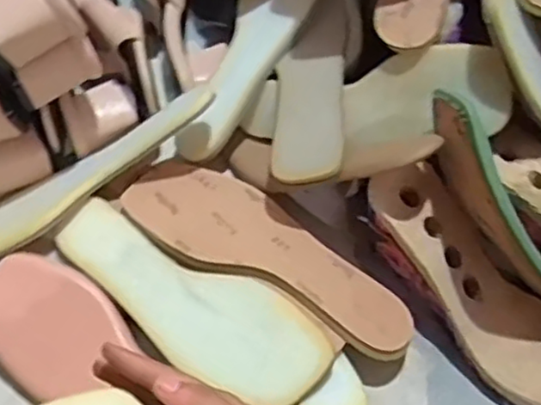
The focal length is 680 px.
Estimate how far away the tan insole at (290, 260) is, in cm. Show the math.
Edge pixels: (131, 185), (414, 328)
True size ≈ 24.8 cm
Size in the image = √((414 - 131)² + (328 - 185)²) = 317 px
Distance from the camera = focal length · true size / size in the image = 680 · 24.8 / 317 = 53.2 cm
